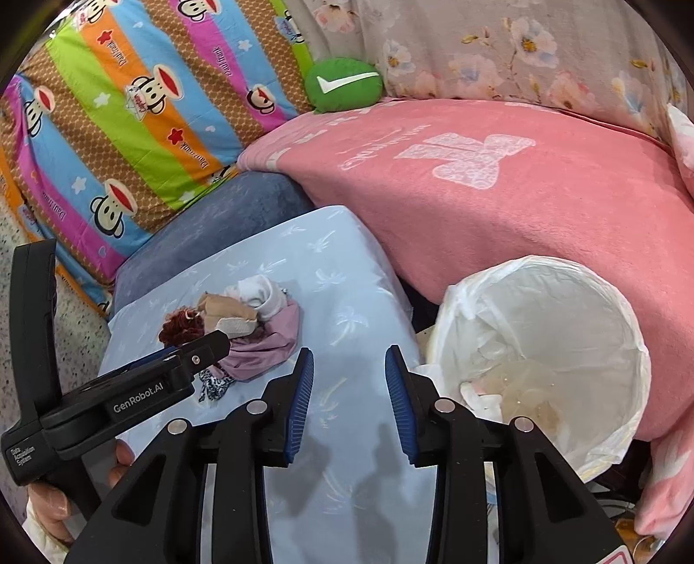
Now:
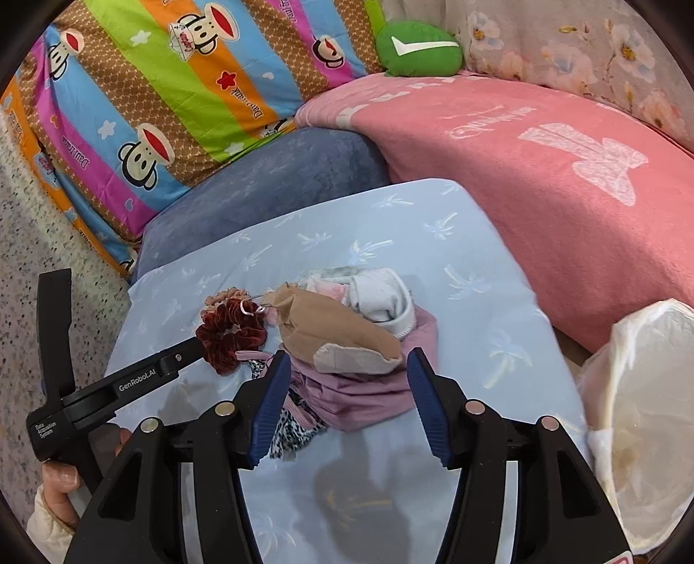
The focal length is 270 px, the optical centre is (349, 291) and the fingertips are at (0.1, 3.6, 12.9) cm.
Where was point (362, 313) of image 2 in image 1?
[245, 303]
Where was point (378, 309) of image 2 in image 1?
[252, 298]
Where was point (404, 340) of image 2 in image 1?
[273, 317]
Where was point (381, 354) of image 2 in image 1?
[245, 319]
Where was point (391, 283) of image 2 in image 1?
[260, 282]
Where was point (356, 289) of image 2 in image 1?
[239, 288]
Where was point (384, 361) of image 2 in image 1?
[247, 323]
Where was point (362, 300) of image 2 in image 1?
[242, 294]
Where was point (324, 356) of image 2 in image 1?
[220, 326]
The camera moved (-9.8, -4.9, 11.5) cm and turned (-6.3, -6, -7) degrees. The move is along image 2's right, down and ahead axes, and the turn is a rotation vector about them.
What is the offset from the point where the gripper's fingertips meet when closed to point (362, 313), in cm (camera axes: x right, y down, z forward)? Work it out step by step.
Same point in image 1: (245, 303)
Lens distortion: too large to triangulate
Depth ≈ 19.0 cm
Right of the camera = (x - centre x) * depth / focal length = (362 - 349) * 19.0 / 270 = 0.9 cm
Down from the camera = (y - centre y) * depth / focal length = (313 - 291) * 19.0 / 270 = 1.5 cm
Offset = (right, down, depth) - fingertips = (0.9, 1.5, 19.0) - (0.1, 3.6, 12.9) = (0.8, -2.1, 6.1) cm
Would closing now pinch that exact spot? no
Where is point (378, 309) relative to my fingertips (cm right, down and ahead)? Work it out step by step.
Same point in image 1: (252, 298)
Lens distortion: too large to triangulate
Depth ≈ 18.7 cm
Right of the camera = (x - centre x) * depth / focal length = (378 - 349) * 18.7 / 270 = 2.0 cm
Down from the camera = (y - centre y) * depth / focal length = (309 - 291) * 18.7 / 270 = 1.2 cm
Offset = (right, down, depth) - fingertips = (2.0, 1.2, 18.7) - (0.1, 3.6, 12.9) = (1.9, -2.4, 5.8) cm
Would closing now pinch that exact spot? no
